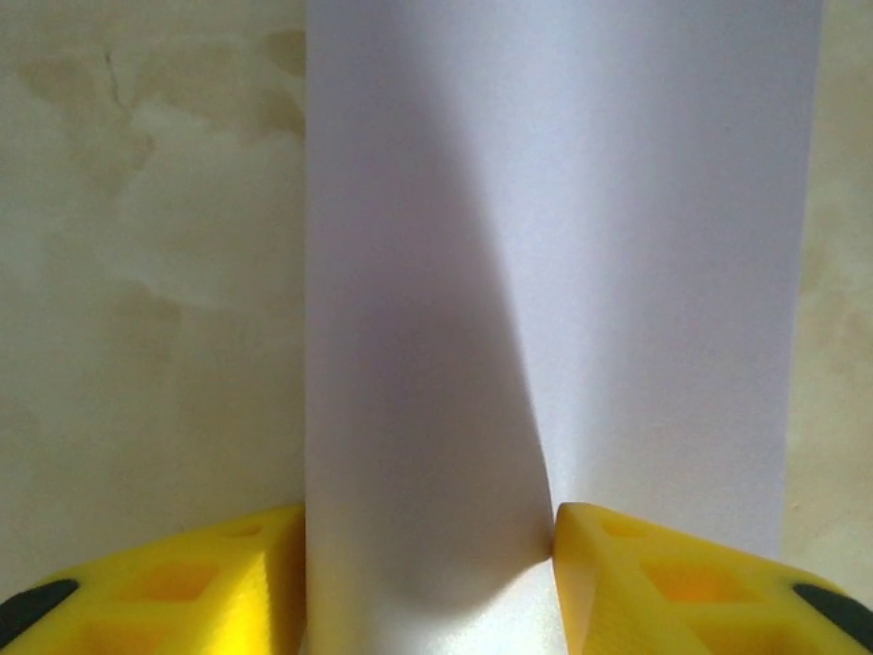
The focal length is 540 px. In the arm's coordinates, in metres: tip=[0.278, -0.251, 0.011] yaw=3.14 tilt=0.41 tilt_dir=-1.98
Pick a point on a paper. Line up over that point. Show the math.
Paper: at (555, 219)
Where the gripper would land: (432, 528)
Error right in the image ≈ 0.020 m
Error up in the image ≈ 0.054 m
Image right, in the arm's axes = (cos(yaw), sin(yaw)) = (cos(3.14), sin(3.14)) = (-1.000, 0.002)
Image up, in the arm's axes = (-sin(yaw), cos(yaw)) = (-0.002, -1.000)
Move = error right * image right + error up * image up = 0.020 * (-1.000, 0.002) + 0.054 * (-0.002, -1.000) = (-0.020, -0.054) m
New position = tip + move = (0.278, -0.251) + (-0.020, -0.054) = (0.258, -0.305) m
Distance to move = sqrt((-0.020)^2 + (-0.054)^2) = 0.058 m
Lined up before moving (within 0.02 m)? 0.058 >= 0.02, so no
